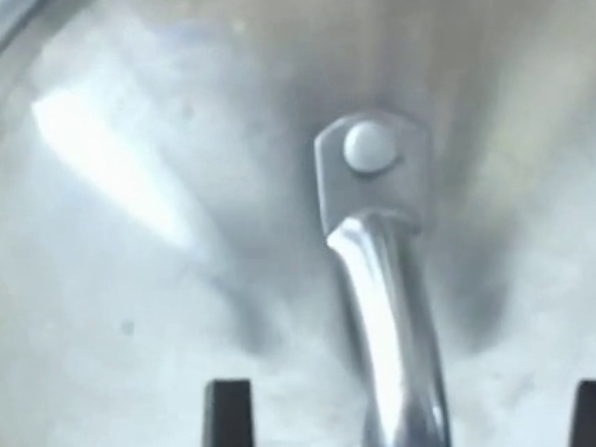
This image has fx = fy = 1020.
The 3D distance between the round silvery lid near (195,320) and the spot at (119,222) comes to 2.1 centimeters.
The depth of the round silvery lid near (195,320) is 17.5 centimeters.
The depth at the spot at (358,341) is 16.9 centimeters.
Relative to the camera, the spot at (376,188) sits at a depth of 17.0 centimeters.
Judging by eye, the spot at (127,85) is 16.8 centimeters from the camera.
The spot at (405,309) sits 16.3 centimeters from the camera.
The distance from the camera to the spot at (546,240) comes out to 17.8 centimeters.
